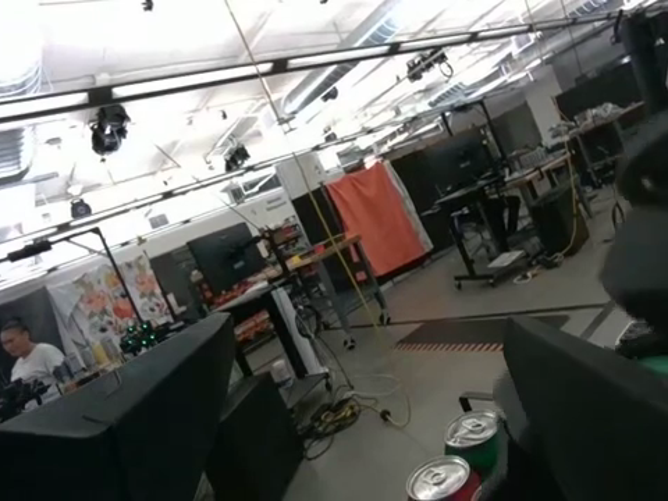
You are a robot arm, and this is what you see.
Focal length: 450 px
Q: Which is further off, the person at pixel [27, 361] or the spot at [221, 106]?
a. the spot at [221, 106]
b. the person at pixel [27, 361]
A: a
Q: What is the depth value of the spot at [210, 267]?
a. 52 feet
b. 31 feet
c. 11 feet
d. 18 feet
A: c
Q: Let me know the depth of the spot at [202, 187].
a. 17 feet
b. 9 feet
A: a
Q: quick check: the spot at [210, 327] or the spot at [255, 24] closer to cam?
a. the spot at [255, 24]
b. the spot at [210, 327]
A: b
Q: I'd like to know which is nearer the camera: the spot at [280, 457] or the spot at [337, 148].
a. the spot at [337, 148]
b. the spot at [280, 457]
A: b
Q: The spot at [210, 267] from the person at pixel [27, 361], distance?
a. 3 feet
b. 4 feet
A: b
